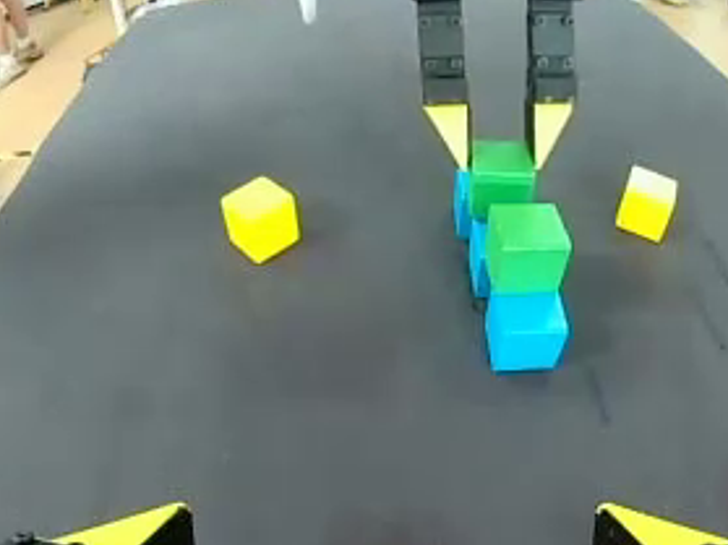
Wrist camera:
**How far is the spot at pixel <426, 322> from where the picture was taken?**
~27.0 centimetres.

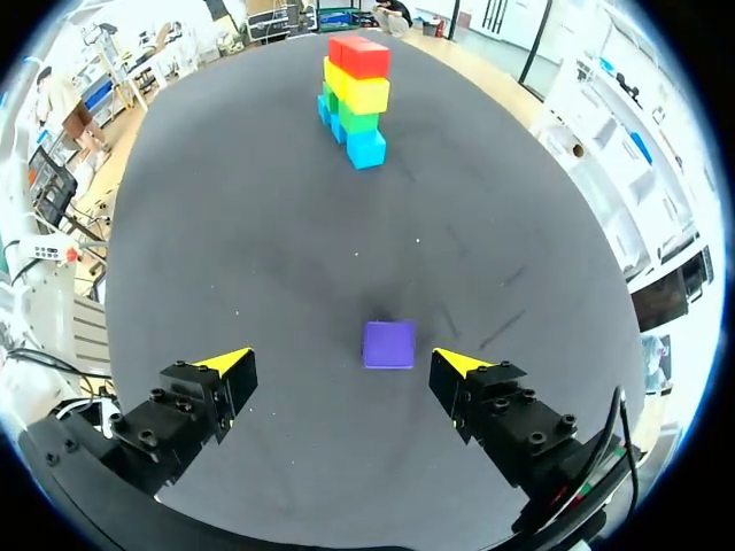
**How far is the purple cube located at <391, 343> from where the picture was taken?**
~14.2 centimetres.

